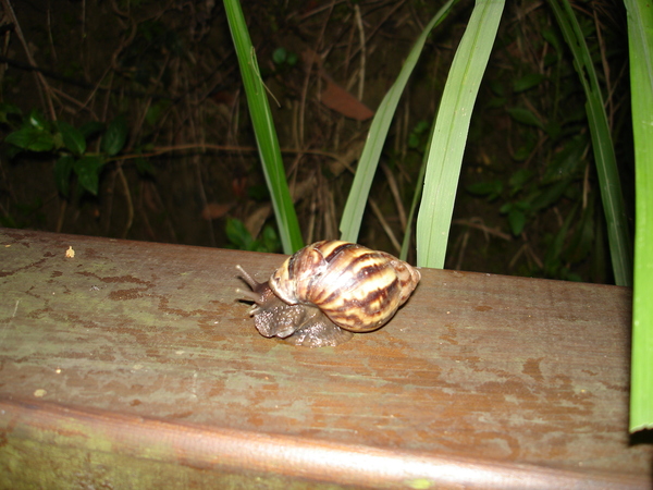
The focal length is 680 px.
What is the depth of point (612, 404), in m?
0.234
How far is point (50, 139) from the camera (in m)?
0.425
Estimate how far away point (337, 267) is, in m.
0.258
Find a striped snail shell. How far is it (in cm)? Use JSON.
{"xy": [330, 293], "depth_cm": 25.8}
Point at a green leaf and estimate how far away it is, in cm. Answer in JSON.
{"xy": [32, 139], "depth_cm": 41.7}
